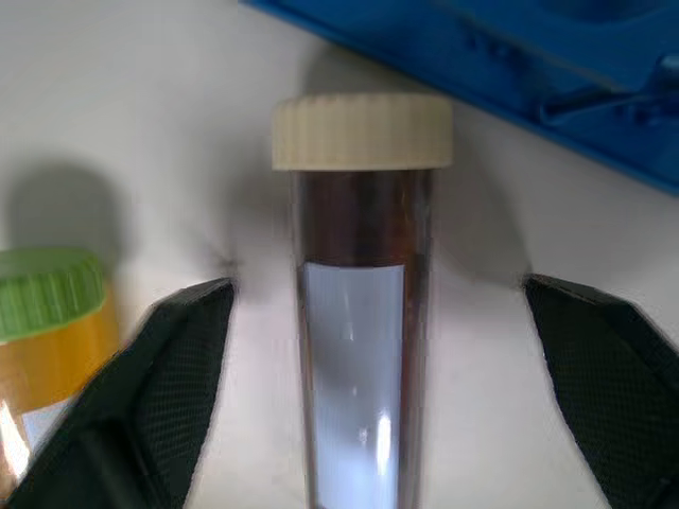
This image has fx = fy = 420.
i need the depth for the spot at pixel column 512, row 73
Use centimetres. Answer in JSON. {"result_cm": 8.7}
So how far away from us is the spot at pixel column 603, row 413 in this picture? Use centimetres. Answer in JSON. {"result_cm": 7.1}
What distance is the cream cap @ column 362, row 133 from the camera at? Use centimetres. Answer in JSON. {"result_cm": 7.3}
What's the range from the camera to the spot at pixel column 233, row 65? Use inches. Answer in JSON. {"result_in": 3.8}
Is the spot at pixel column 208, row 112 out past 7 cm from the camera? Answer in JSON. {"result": true}
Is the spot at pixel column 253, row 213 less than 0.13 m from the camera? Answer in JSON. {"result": true}
